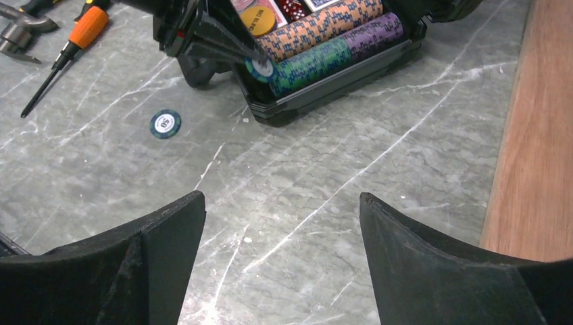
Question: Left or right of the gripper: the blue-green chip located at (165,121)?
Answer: left

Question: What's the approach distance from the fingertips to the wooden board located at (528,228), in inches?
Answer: about 1.9 in

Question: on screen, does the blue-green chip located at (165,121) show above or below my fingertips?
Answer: above

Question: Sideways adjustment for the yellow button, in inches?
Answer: 1.5 in to the left

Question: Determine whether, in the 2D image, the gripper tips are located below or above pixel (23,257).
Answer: above

